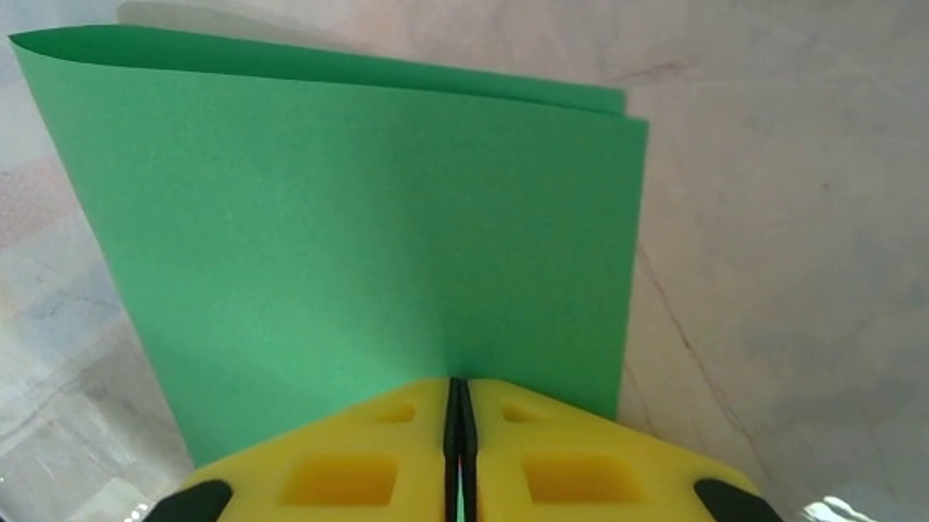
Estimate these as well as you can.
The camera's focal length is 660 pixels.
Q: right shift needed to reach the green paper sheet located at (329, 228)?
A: no
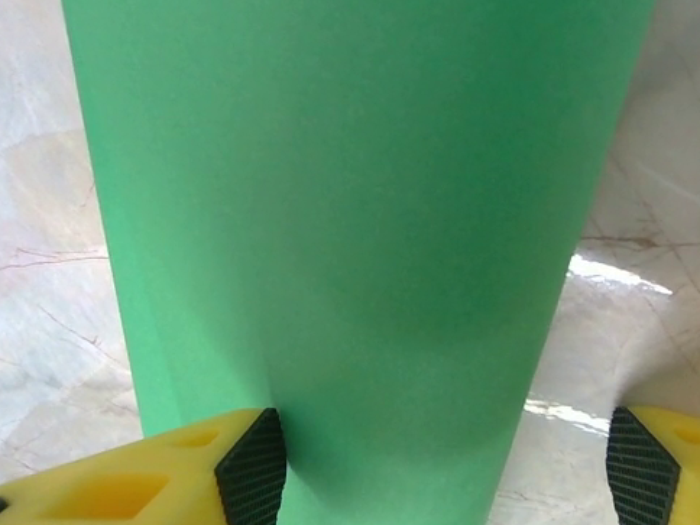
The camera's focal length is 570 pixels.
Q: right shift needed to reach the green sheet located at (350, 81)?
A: no
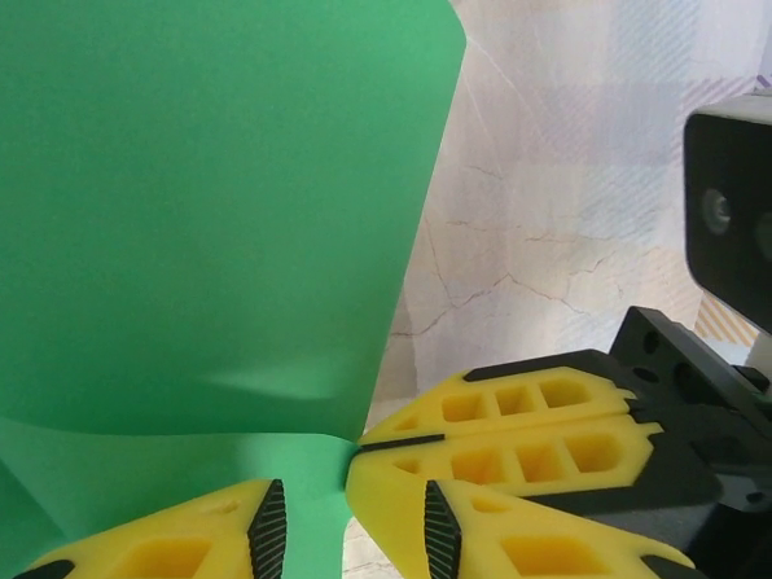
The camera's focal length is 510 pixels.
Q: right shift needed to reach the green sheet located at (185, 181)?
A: no
